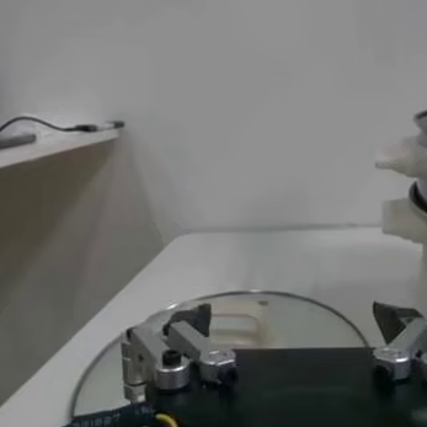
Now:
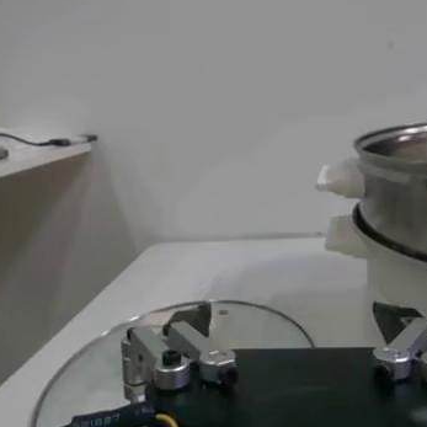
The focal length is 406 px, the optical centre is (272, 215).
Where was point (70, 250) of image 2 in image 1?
[94, 240]
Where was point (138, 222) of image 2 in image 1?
[164, 211]
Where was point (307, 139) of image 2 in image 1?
[342, 125]
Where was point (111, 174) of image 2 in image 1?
[137, 161]
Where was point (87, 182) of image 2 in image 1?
[113, 170]
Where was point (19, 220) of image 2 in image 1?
[42, 209]
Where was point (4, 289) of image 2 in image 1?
[26, 280]
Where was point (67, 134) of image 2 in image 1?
[94, 120]
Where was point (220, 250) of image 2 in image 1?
[250, 240]
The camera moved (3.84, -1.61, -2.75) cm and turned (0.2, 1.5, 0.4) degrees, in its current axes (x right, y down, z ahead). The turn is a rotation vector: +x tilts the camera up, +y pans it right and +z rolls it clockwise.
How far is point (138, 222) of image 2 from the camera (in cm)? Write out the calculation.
Same point in image 1: (164, 211)
Lens distortion: small
With the camera's turn undone = (164, 211) rotated by (-0.2, -1.5, -0.4) degrees = (153, 213)
Shift in x = 153 - 138 = 15 px
Pixels from centre = 153 - 272 = -119 px
Depth = (focal length × move right - pixels from centre × move ahead) / shift = (406 × 3.84 - (-119) × (-2.75)) / 15 = (1559.04 - 327.25) / 15 = 1231.79 / 15 = 82.1 cm
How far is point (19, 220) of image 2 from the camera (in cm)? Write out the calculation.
Same point in image 1: (42, 209)
Lens distortion: small
With the camera's turn undone = (42, 209) rotated by (-0.2, -1.5, -0.4) degrees = (28, 212)
Shift in x = 28 - 19 = 9 px, too small to triangulate
Depth by eye ≈ 84.5 cm
